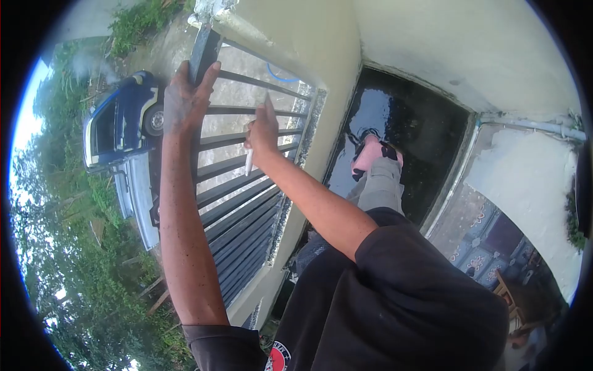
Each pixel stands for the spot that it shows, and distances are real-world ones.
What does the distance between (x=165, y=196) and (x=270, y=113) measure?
27.0 cm

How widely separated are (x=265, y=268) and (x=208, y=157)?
96.12 inches

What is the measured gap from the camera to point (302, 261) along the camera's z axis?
1.406ft

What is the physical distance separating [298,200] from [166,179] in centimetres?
22.6

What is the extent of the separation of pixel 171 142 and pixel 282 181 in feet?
0.669

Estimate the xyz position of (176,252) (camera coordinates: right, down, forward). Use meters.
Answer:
(-0.157, 0.080, 0.192)

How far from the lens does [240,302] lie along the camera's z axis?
0.877 metres

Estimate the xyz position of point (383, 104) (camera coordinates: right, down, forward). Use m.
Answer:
(0.625, -0.638, 1.249)

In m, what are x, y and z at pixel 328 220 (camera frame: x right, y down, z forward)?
(0.047, 0.055, 0.329)

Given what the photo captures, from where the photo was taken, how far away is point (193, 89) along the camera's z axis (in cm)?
21.1

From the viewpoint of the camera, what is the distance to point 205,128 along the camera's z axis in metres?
2.751

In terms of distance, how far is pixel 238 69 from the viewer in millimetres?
2170

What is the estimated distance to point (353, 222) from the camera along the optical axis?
1.026 ft

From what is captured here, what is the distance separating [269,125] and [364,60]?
3.825 feet

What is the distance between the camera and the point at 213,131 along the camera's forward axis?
2.631 m

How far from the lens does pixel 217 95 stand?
2.412m

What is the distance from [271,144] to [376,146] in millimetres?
959

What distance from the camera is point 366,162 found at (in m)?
1.174
